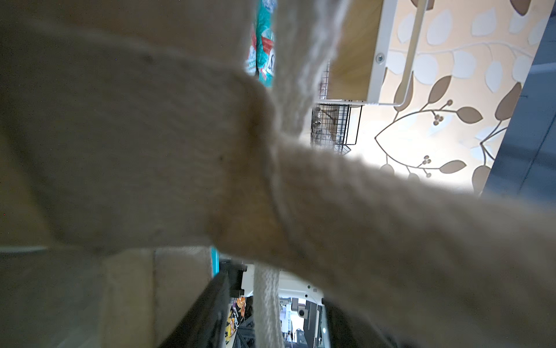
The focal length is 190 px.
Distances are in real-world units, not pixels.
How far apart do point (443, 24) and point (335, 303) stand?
31.57 inches

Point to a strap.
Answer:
[266,316]

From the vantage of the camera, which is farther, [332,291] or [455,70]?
[455,70]

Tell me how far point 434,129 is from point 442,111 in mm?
55

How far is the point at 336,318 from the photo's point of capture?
7.3 centimetres

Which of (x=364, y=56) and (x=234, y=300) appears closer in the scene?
(x=364, y=56)

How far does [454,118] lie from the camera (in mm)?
627

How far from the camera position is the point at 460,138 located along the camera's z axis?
0.645m

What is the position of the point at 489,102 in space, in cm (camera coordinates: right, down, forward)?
(66.2, -21.2, 60.4)

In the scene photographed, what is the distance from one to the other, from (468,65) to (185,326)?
34.15 inches

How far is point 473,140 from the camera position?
0.644 metres

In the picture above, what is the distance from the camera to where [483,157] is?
65.8cm

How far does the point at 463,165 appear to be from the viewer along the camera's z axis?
67.2 centimetres

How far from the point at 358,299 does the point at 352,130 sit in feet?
2.143

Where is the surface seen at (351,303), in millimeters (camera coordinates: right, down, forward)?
(22, 36, 58)

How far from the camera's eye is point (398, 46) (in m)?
0.579

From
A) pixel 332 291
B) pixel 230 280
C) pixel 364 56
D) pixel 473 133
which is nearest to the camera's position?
pixel 332 291

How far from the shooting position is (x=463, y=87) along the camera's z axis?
59.8 centimetres
